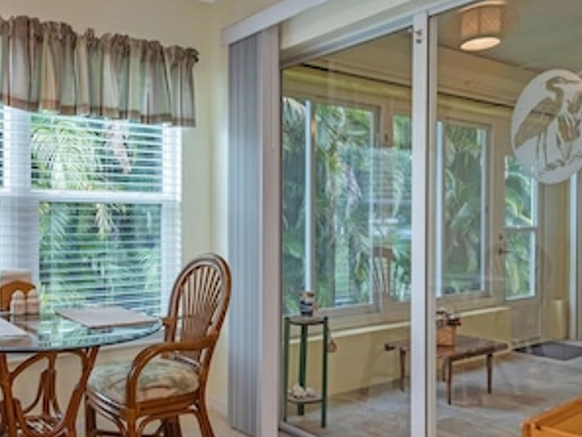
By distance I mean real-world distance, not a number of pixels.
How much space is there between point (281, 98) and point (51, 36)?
1.30 metres

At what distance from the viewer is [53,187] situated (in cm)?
275

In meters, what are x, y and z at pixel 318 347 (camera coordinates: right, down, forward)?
(0.13, 0.74, 3.20)

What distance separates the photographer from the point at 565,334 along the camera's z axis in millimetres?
2298

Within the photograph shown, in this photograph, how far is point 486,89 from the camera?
247 centimetres

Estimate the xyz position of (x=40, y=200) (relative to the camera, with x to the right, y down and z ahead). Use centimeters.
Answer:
(-131, -10, 268)

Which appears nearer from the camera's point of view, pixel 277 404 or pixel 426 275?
pixel 426 275

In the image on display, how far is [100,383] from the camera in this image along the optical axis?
2.28 metres

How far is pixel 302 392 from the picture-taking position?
319 cm

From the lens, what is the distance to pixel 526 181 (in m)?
2.35

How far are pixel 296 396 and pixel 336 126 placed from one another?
5.00 ft

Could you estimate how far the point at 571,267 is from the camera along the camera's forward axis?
2.26 metres

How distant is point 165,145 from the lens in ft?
10.9

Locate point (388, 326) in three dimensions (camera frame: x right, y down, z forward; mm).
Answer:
(444, 533, 2838)

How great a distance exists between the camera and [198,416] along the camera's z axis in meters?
2.40

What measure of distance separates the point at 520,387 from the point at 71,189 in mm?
2269

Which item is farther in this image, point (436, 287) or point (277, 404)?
point (277, 404)

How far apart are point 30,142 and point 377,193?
1.78 m

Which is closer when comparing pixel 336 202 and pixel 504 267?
pixel 504 267

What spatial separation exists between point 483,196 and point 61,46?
2107 mm

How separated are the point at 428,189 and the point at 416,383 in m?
0.86
